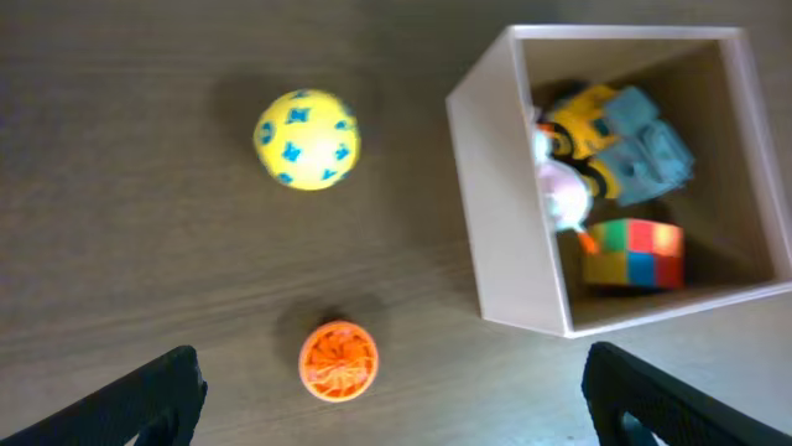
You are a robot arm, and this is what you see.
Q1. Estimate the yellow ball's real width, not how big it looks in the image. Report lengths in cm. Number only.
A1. 6.3

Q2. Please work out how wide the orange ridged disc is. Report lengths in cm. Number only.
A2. 5.1

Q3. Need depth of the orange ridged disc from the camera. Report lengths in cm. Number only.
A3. 26.4

